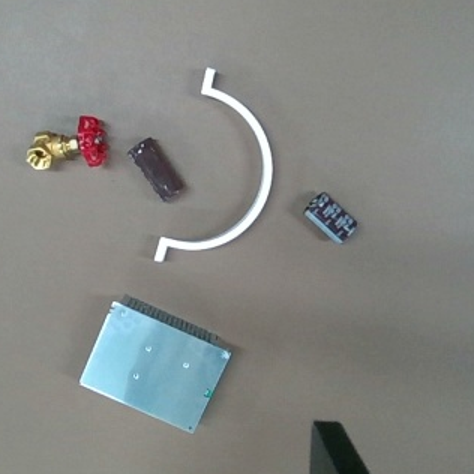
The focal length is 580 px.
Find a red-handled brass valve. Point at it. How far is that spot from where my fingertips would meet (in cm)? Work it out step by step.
Where the fingertips would meet: at (139, 452), depth ≈ 16.4 cm
Red-handled brass valve: at (48, 147), depth ≈ 57.5 cm
Ahead = object depth − fingertip depth = 57.5 − 16.4 = 41.1 cm
Right of the fingertips ≈ -11.5 cm
Down from the fingertips ≈ -14.7 cm
Straight-line distance = √(ahead² + right² + down²) = √(41.1² + (-11.5)² + (-14.7)²) = 45.1 cm
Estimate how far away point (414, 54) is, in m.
0.565
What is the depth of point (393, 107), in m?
0.574
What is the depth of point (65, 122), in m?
0.600
